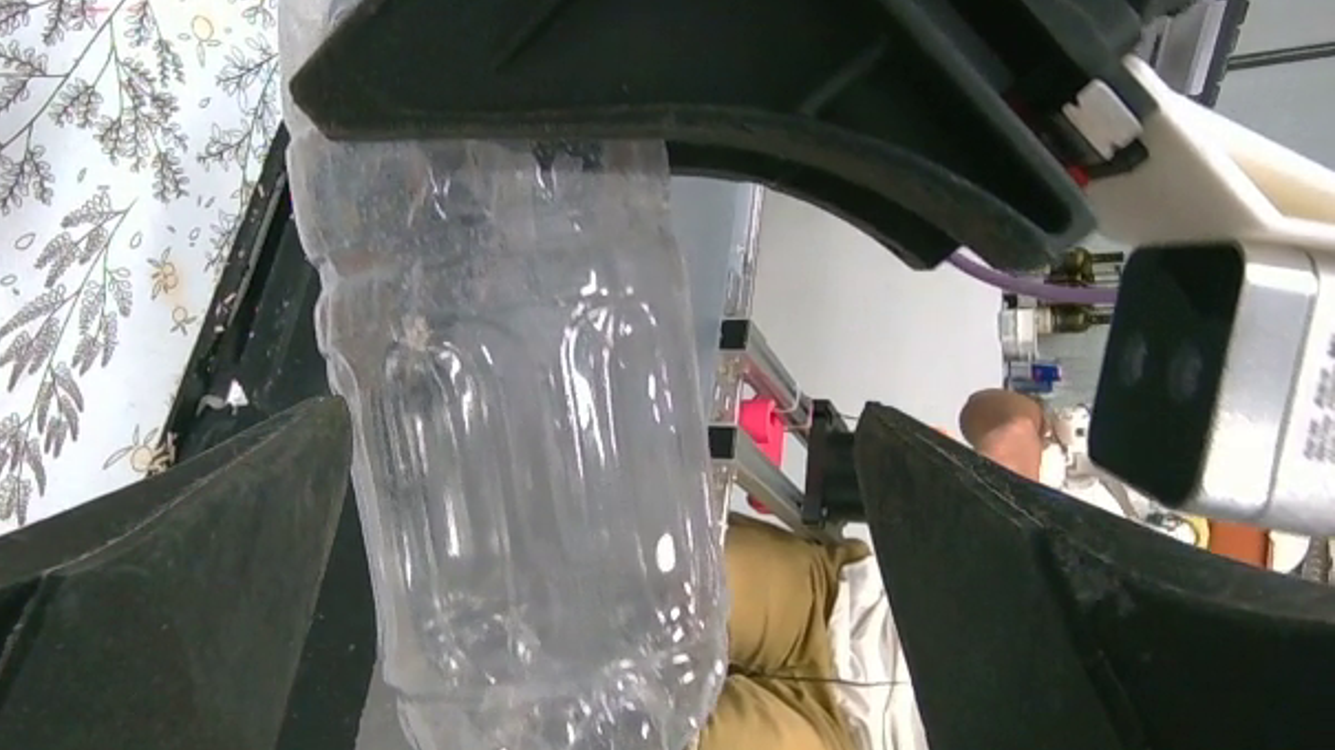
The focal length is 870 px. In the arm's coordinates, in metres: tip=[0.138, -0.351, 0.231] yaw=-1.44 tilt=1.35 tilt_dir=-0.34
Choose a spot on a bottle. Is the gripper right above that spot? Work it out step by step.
Bottle: at (504, 327)
Going straight down, the gripper lands at: (603, 419)
Offset right in the picture ≈ -0.013 m
Offset up in the picture ≈ 0.015 m
Picture right, in the arm's axes = (cos(yaw), sin(yaw)) = (cos(-1.44), sin(-1.44)) = (0.130, -0.991)
Picture up, in the arm's axes = (-sin(yaw), cos(yaw)) = (0.991, 0.130)
Move = offset right * picture right + offset up * picture up = -0.013 * (0.130, -0.991) + 0.015 * (0.991, 0.130) = (0.013, 0.015) m
Target = tip + move = (0.138, -0.351) + (0.013, 0.015) = (0.151, -0.336) m
Length of the move = sqrt(0.013^2 + 0.015^2) = 0.01985 m
Lined up (within 0.02 m)? 0.01985 < 0.02, so yes
